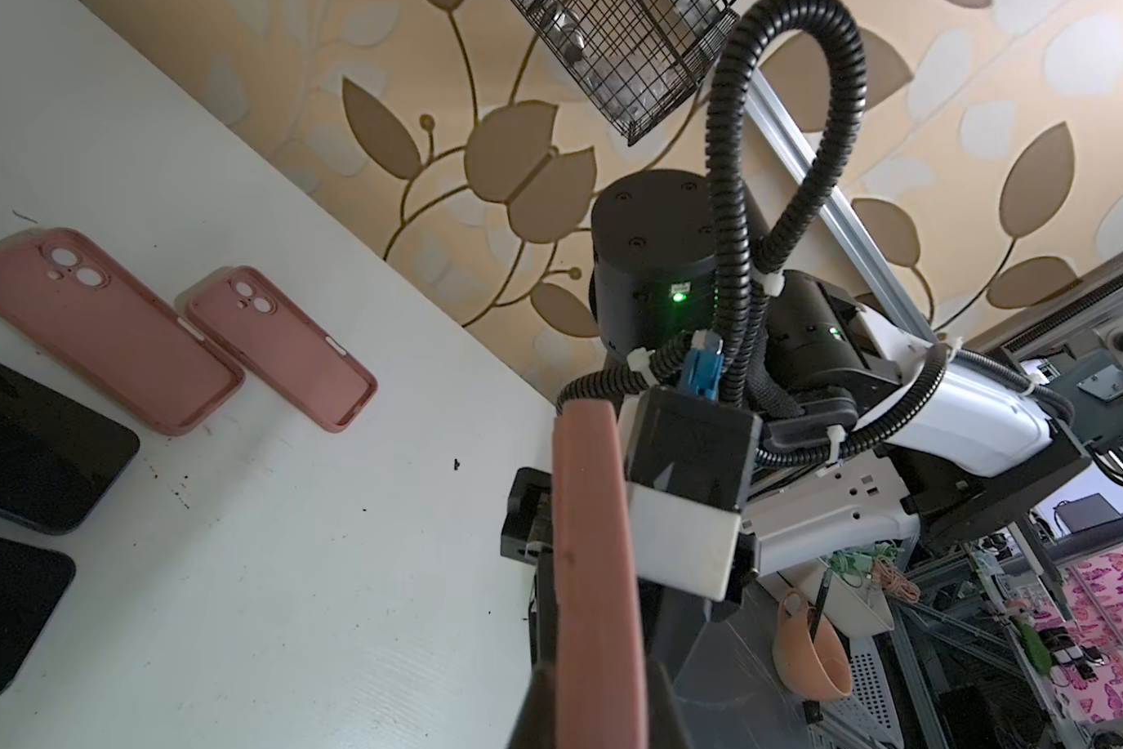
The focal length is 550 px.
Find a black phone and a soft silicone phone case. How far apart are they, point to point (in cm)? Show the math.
Black phone: at (1, 420), depth ≈ 30.9 cm
Soft silicone phone case: at (50, 284), depth ≈ 36.4 cm
Gap across the image ≈ 8.6 cm
Depth gap = 36.4 − 30.9 = 5.5 cm
Straight-line distance = √(gap across the image² + depth gap²) = √(8.6² + 5.5²) = 10.2 cm
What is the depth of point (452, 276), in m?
0.713
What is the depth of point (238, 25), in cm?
56.5
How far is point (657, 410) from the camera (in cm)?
14.4
